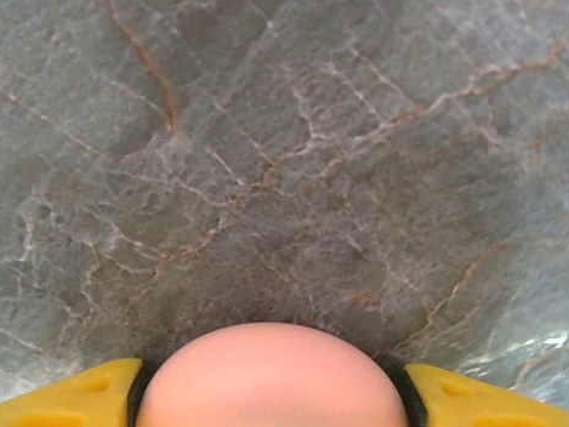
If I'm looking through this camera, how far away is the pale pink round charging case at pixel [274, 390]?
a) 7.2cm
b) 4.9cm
a
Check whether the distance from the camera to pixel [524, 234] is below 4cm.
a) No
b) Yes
a
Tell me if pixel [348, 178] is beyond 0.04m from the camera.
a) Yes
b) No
a
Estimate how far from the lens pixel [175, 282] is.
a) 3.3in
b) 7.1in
a
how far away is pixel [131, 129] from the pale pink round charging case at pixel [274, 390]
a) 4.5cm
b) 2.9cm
a
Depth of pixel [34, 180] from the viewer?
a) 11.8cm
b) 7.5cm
b
